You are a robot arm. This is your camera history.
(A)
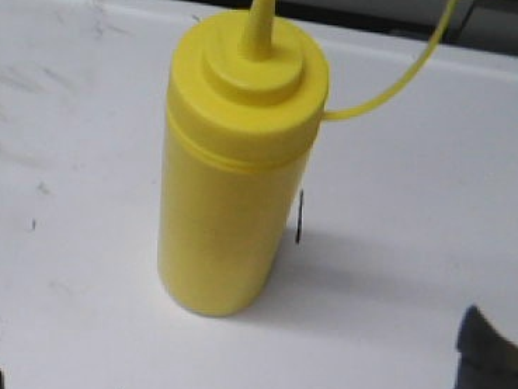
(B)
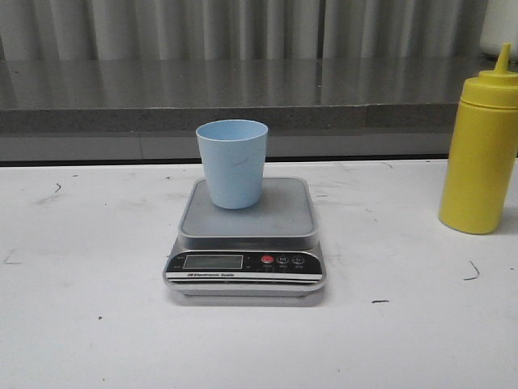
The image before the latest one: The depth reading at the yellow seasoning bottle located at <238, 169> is 25.7 cm.
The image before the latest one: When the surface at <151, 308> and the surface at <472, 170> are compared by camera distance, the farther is the surface at <472, 170>.
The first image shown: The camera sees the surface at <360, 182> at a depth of 44.5 cm.
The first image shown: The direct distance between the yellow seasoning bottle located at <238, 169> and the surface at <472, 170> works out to 25.3 cm.
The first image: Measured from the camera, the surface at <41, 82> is 44.9 cm away.
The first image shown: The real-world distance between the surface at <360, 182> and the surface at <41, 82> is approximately 21.8 cm.
